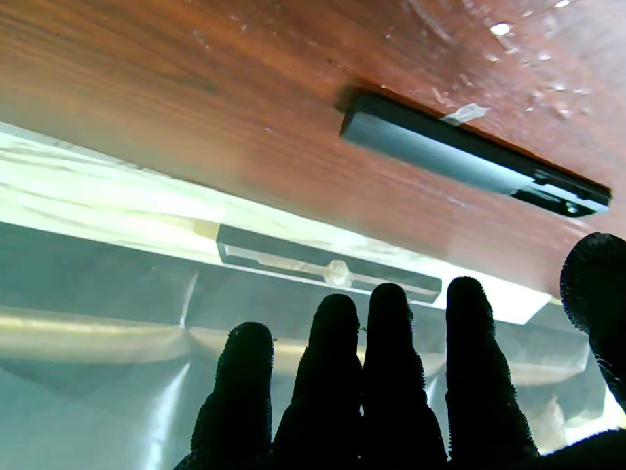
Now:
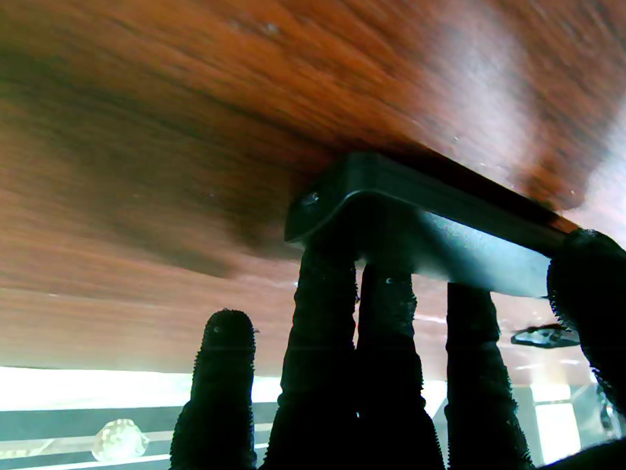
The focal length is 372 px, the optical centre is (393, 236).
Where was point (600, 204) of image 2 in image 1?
out of view
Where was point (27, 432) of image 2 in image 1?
[293, 255]
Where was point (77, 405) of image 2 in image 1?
[317, 245]
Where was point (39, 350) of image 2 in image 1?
[331, 209]
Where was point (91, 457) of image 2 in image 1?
[323, 279]
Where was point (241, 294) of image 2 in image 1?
[521, 212]
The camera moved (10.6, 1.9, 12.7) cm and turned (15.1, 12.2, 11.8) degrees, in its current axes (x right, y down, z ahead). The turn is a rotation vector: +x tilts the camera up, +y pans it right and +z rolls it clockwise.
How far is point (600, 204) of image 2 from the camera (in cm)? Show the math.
Same point in image 1: out of view, so can't triangulate
Estimated depth ~ 10.5 cm
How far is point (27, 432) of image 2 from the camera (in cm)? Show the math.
Same point in image 1: (293, 255)
Lens distortion: too large to triangulate
Estimated depth ~ 32.6 cm
